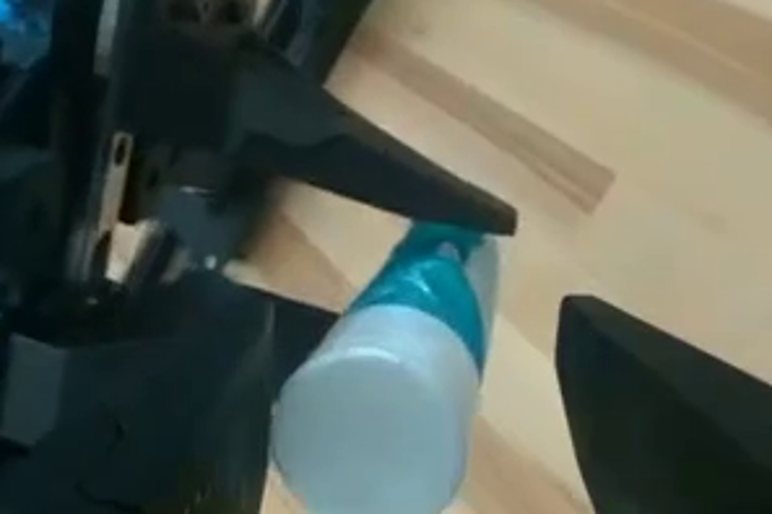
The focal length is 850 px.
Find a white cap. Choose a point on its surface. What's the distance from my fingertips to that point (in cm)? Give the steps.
Where the fingertips would meet: at (426, 331), depth: about 11.0 cm
White cap: at (375, 411), depth: about 9.2 cm
Ahead = object depth - fingertip depth = 9.2 - 11.0 = -1.8 cm
Right of the fingertips: about -0.7 cm
Down from the fingertips: about 0.6 cm
Total distance = sqrt(ahead^2 + right^2 + down^2) = sqrt((-1.8)^2 + (-0.7)^2 + 0.6^2) = 2.0 cm
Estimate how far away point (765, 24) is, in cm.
35.7
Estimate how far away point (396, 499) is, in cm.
9.2
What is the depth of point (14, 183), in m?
0.144
